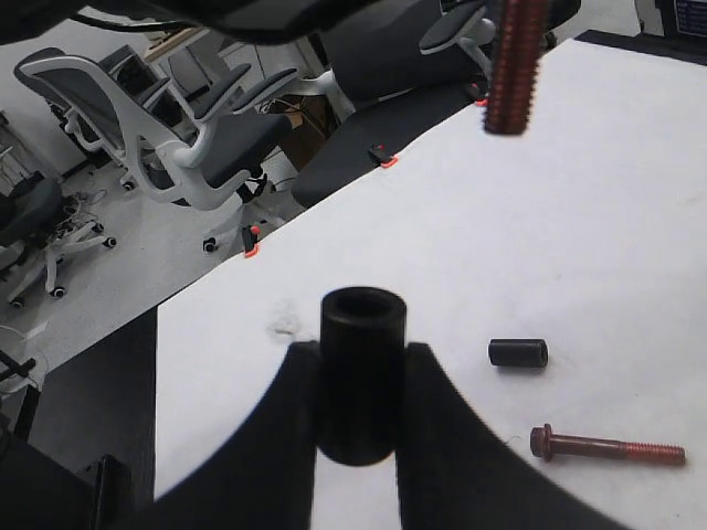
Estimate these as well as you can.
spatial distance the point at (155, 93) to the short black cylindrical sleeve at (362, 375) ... 186 centimetres
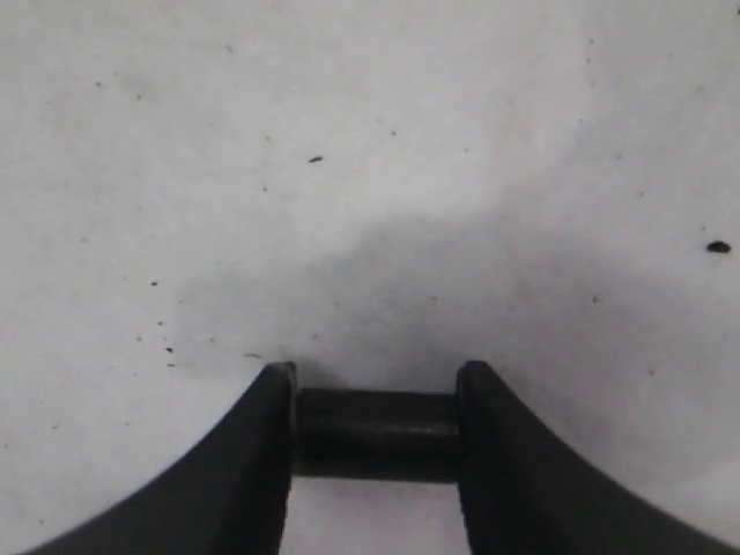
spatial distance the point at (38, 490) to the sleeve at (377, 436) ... 9 centimetres
